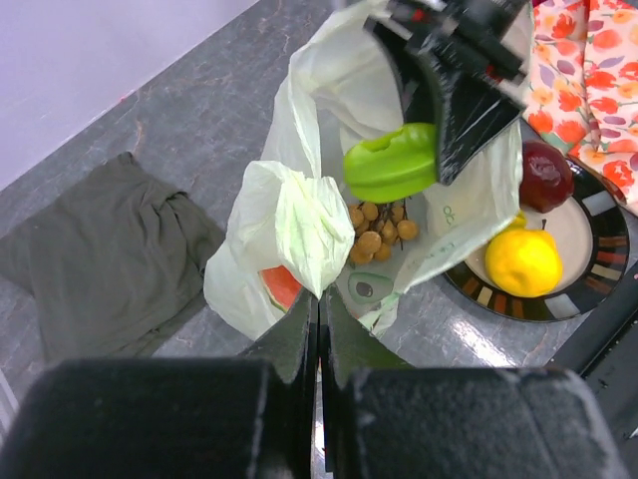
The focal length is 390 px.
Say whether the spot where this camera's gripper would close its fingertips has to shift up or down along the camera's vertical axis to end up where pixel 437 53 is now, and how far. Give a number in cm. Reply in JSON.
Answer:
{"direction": "up", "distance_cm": 13.3}

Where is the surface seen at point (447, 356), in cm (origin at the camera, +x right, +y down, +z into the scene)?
(13.8, 13.0, 43.9)

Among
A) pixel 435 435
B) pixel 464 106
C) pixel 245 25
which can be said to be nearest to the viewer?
pixel 435 435

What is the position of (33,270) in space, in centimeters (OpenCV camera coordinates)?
(-37.4, 3.8, 49.6)

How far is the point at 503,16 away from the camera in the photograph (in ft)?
0.809

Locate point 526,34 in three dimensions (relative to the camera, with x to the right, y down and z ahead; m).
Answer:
(0.137, -0.140, 0.261)

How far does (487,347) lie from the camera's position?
437mm

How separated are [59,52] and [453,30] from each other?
1.827 ft

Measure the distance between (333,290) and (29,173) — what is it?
67.2 centimetres

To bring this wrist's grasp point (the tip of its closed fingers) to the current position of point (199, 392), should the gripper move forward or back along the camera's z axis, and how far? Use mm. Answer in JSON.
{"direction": "back", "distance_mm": 117}

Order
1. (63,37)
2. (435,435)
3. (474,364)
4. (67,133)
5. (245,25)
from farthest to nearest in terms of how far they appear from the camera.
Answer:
(245,25)
(67,133)
(63,37)
(474,364)
(435,435)

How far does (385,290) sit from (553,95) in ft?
1.183

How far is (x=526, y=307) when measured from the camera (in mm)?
428

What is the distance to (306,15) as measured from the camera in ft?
2.168

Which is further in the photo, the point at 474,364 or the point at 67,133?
the point at 67,133

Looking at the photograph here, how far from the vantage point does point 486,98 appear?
0.270 metres

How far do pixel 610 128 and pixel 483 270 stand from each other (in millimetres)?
240

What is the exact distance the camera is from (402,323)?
0.457 meters

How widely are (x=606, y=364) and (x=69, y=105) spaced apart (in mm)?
796

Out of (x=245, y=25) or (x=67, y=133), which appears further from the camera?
(x=245, y=25)

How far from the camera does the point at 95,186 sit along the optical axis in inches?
21.64

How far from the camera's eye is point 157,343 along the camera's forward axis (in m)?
0.479

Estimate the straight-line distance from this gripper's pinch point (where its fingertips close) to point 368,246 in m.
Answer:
0.308

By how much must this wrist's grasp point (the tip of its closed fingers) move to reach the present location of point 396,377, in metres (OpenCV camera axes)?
(0.008, -0.007, -0.116)

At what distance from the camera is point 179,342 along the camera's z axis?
479 mm

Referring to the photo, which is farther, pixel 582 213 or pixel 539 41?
pixel 539 41

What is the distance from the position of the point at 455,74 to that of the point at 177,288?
0.390m
